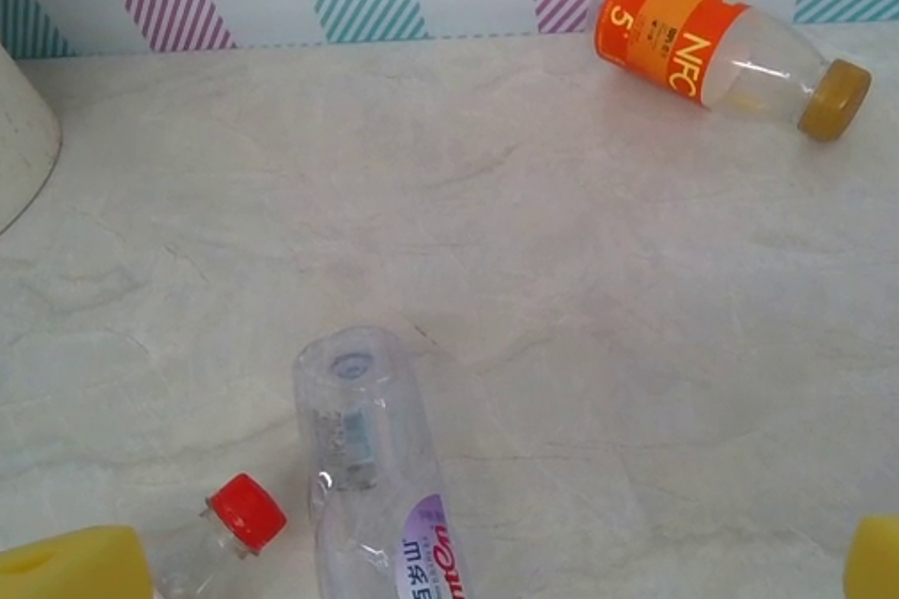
(1) If the red-capped bottle seen at (214, 578) were moved to the opposite side of the gripper, would it then be to the left of the gripper from the camera's view? Answer in JSON.
Solution: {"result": "no"}
(2) A lid slides in horizontally and hides the orange bottle seen at (678, 41) only after hiding the red-capped bottle seen at (214, 578). From which side of the image does it enter: left or right? Answer in JSON.
Solution: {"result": "left"}
(3) Which direction, right or left, would a camera pan that heads toward the orange bottle seen at (678, 41)? Answer in JSON.
Solution: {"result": "right"}
